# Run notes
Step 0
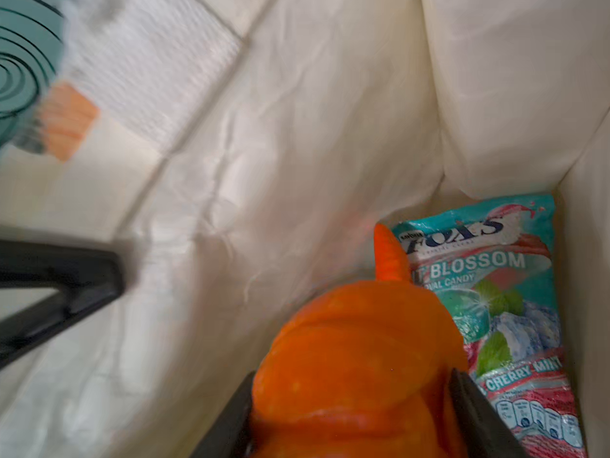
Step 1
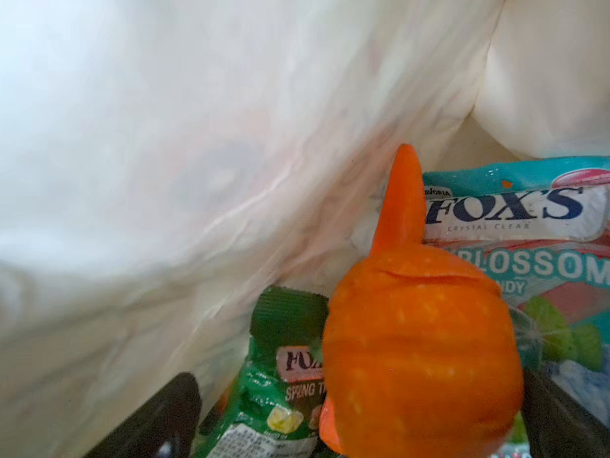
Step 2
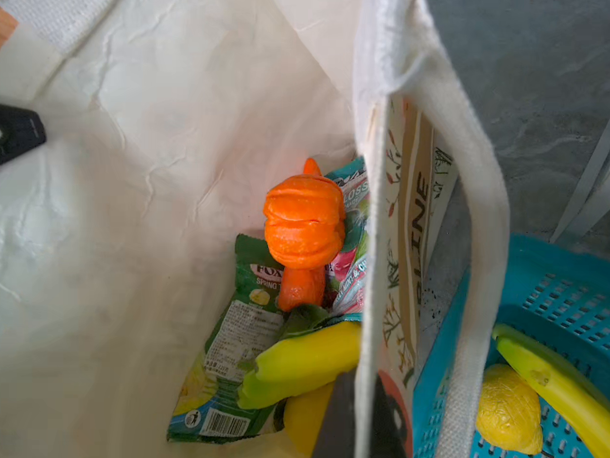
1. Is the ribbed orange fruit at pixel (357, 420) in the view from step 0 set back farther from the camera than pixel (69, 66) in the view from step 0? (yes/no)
No.
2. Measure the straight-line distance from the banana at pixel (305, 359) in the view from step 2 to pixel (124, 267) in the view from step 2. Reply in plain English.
As the crow flies, the banana at pixel (305, 359) in the view from step 2 to pixel (124, 267) in the view from step 2 is 13.4 centimetres.
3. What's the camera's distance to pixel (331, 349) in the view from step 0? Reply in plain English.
By my estimate, pixel (331, 349) in the view from step 0 is 7.7 centimetres from the camera.
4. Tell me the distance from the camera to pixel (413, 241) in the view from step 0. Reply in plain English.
The camera's distance to pixel (413, 241) in the view from step 0 comes out to 22.1 centimetres.
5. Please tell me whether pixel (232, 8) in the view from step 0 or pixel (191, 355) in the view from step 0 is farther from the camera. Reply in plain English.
Of pixel (232, 8) in the view from step 0 and pixel (191, 355) in the view from step 0, the one farther from the camera is pixel (191, 355) in the view from step 0.
